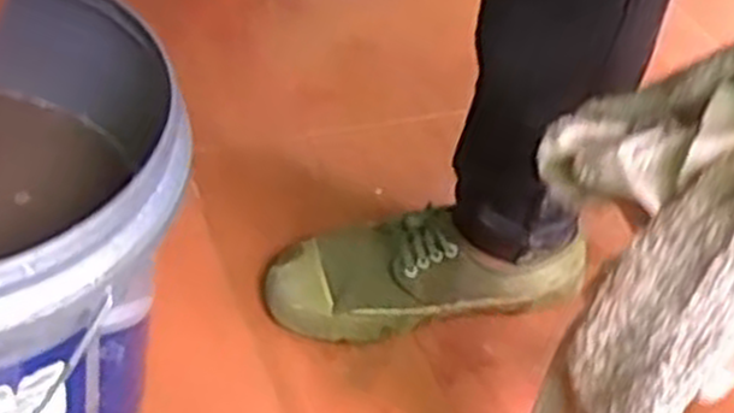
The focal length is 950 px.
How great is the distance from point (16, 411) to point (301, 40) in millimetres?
824

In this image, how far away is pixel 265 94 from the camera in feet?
3.851

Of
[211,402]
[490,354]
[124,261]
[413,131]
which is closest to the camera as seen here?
[124,261]

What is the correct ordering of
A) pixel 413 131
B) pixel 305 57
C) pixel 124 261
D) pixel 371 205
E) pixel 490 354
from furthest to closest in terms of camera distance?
pixel 305 57 > pixel 413 131 > pixel 371 205 > pixel 490 354 > pixel 124 261

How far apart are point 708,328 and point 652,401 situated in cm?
5.8

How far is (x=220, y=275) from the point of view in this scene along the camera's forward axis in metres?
0.775

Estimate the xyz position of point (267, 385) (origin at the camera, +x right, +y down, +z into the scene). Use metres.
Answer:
(-0.071, 0.128, 0.676)

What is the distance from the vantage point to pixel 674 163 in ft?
1.224

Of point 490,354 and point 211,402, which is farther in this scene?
point 490,354

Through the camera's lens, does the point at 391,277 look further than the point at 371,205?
No

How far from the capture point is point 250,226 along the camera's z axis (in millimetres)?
801

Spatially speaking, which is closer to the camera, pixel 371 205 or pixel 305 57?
pixel 371 205

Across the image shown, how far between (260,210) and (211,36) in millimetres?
421

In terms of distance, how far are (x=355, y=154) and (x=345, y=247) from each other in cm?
16.0

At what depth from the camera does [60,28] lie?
0.545 meters

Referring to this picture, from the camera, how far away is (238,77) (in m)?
1.162

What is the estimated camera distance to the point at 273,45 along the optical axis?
119.6 centimetres

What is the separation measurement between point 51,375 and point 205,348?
285 millimetres

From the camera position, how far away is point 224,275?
77.6 cm

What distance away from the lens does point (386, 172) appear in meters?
0.850

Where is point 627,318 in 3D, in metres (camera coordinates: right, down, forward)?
(0.096, 0.042, 0.379)

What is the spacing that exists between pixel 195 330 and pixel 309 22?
581 millimetres

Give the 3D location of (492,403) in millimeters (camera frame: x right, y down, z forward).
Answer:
(87, 141, 700)
